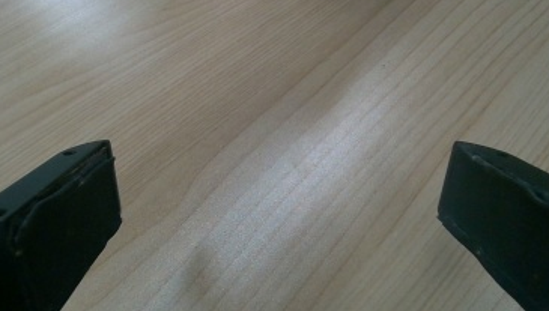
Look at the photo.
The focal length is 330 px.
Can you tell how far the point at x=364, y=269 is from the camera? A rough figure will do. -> 12 cm, roughly.
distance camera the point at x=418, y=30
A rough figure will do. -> It's 18 cm away.
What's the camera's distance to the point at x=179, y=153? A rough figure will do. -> Close to 15 cm.
